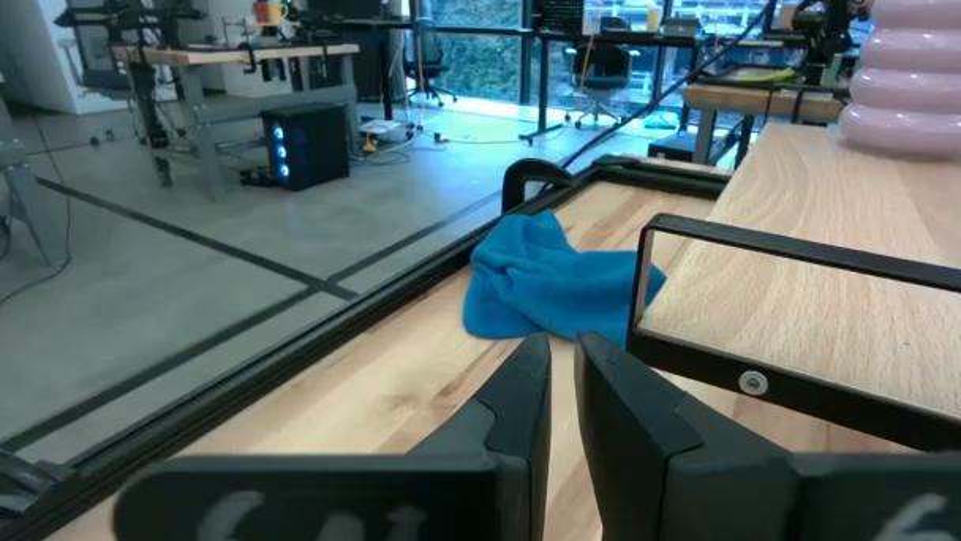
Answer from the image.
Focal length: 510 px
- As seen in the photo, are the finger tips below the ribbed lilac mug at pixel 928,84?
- yes
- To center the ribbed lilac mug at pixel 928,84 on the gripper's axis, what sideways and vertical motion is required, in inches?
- right by 10.2 in / up by 2.1 in
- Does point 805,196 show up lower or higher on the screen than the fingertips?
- higher
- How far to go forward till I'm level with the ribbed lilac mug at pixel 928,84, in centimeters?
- 25.1 cm
